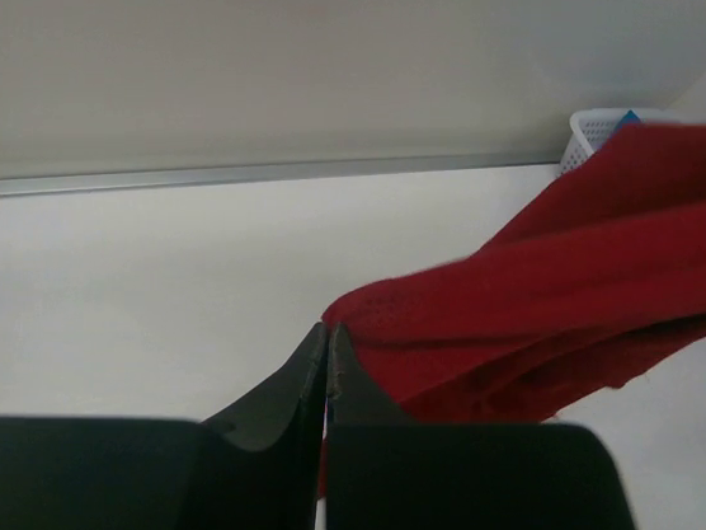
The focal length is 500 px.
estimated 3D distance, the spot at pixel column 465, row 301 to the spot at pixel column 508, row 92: 64.0 cm
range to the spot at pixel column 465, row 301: 14.6 cm
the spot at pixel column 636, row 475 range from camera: 59.4 cm
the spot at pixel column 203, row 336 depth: 53.4 cm
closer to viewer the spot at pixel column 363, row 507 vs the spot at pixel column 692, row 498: the spot at pixel column 363, row 507
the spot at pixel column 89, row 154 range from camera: 57.9 cm
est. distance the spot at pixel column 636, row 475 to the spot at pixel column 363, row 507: 70.2 cm
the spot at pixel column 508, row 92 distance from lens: 70.4 cm
